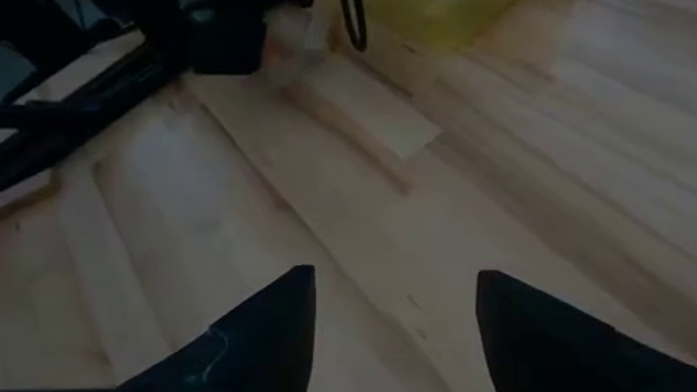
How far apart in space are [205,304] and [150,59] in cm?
34.4

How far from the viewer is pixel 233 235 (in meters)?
0.418

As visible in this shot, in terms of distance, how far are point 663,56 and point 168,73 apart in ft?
1.618

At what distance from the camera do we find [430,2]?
414mm

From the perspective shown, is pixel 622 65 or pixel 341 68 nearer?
pixel 622 65

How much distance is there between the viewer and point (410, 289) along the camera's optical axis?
0.341m

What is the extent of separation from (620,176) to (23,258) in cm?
52.5

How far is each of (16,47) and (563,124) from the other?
843 millimetres

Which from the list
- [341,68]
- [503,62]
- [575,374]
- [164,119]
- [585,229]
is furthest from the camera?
[164,119]

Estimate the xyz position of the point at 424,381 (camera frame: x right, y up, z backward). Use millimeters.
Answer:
(46, -113, -304)

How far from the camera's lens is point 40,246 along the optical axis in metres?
0.487

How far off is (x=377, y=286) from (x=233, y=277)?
118mm

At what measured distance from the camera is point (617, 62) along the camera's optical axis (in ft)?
1.298

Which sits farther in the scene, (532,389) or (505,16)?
(505,16)

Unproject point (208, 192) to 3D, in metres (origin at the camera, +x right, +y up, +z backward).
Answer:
(-0.126, 0.003, -0.457)

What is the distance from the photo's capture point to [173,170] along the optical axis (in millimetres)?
489

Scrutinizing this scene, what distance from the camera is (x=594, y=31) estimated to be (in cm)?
42.1

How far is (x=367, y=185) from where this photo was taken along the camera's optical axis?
403 millimetres

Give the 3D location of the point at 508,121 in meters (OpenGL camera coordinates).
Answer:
(0.126, 0.059, -0.397)

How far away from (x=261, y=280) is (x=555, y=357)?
328 mm

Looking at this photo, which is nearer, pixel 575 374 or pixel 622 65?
pixel 575 374

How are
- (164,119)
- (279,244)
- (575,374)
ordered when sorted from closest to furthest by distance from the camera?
(575,374), (279,244), (164,119)

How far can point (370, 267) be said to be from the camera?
36.1cm
